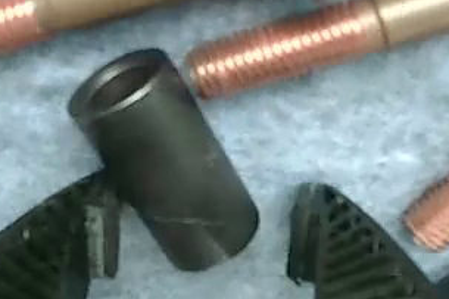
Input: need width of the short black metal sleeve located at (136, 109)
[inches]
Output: The short black metal sleeve located at (136, 109): about 0.7 inches.
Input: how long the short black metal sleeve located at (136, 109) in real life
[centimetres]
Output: Best guess, 3.8 centimetres.
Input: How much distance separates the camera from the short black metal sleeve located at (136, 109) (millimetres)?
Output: The camera is 95 millimetres from the short black metal sleeve located at (136, 109).
